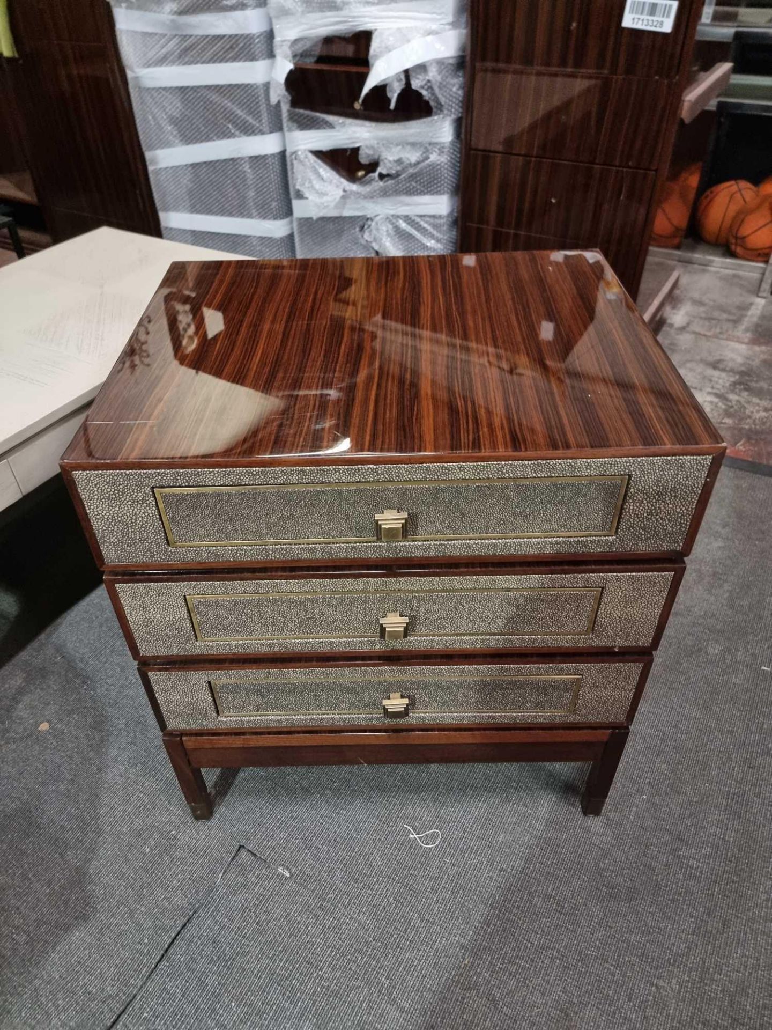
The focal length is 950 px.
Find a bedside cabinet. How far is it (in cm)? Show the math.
Position in the image: (391, 509)
Edges: (82, 519), (705, 499)
Span in pixels = sqrt((705 - 82)^2 + (519 - 499)^2) = 623 px
True span: about 62.7 cm
Depth = focal length * true span / span in pixels = 950 * 62.7 / 623 = 95.6 cm
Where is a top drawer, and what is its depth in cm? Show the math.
Position in the image: (409, 491)
Edges: (90, 517), (697, 497)
Span in pixels = sqrt((697 - 90)^2 + (517 - 497)^2) = 607 px
True span: about 57.0 cm
Depth = focal length * true span / span in pixels = 950 * 57.0 / 607 = 89.2 cm
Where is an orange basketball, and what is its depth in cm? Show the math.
Position in the image: (722, 208)
Edges: (701, 236), (744, 180)
Span in pixels = sqrt((744 - 701)^2 + (236 - 180)^2) = 71 px
True span: about 19.4 cm
Depth = focal length * true span / span in pixels = 950 * 19.4 / 71 = 259.6 cm
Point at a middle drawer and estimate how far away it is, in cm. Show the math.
Position in the image: (393, 610)
Edges: (117, 614), (669, 605)
Span in pixels = sqrt((669 - 117)^2 + (614 - 605)^2) = 552 px
True span: about 56.4 cm
Depth = focal length * true span / span in pixels = 950 * 56.4 / 552 = 97.1 cm
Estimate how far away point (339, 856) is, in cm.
116.4
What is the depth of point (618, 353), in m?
0.963
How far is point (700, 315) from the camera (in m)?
2.382
